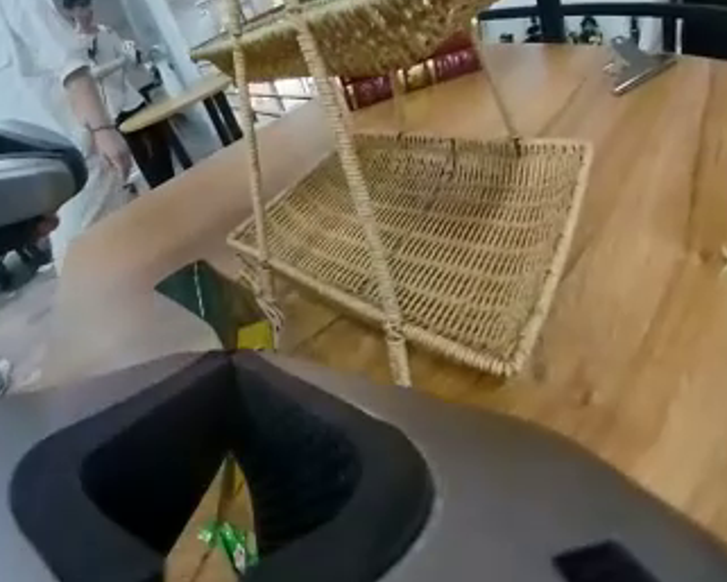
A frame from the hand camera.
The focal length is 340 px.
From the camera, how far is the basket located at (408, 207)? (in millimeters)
339 mm or so.
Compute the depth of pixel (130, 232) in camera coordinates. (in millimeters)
It's 478 mm away.
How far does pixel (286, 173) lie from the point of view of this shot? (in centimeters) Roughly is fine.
Roughly 49 cm from the viewpoint.
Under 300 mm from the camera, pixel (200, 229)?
No.
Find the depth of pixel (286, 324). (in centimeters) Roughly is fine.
It's about 30 cm away.
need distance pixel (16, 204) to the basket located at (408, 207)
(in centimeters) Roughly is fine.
Somewhere around 32 cm.
